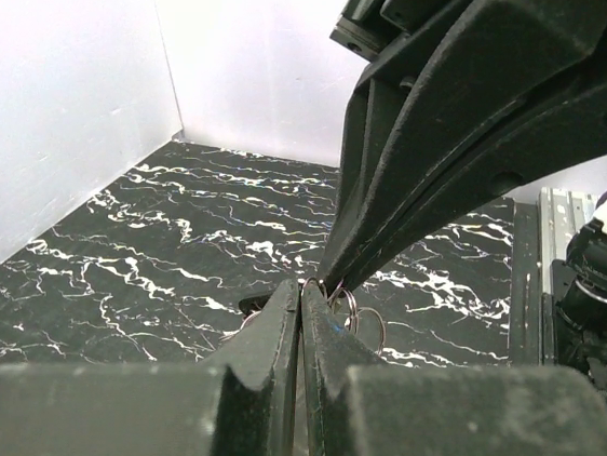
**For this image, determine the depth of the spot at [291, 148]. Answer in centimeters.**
87.1 cm

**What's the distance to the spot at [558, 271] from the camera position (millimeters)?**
566 mm

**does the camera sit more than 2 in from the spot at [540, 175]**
yep

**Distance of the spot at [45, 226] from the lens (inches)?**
27.2 in

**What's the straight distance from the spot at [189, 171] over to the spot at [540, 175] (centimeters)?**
77.4 cm

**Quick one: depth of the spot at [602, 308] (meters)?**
0.462 m

